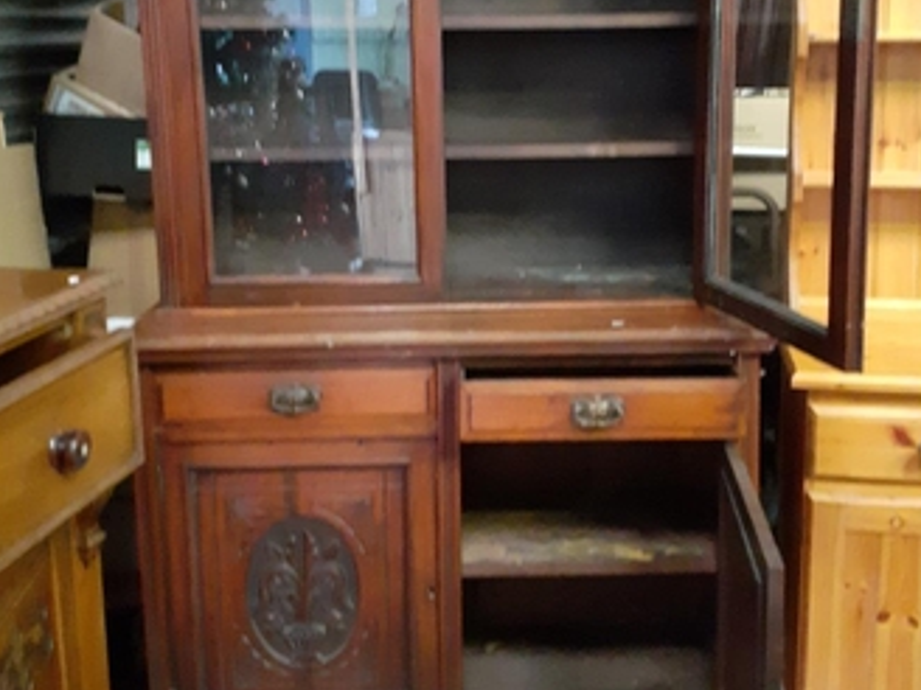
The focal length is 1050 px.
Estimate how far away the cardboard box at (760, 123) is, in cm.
180.1
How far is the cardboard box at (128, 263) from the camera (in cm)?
190.0
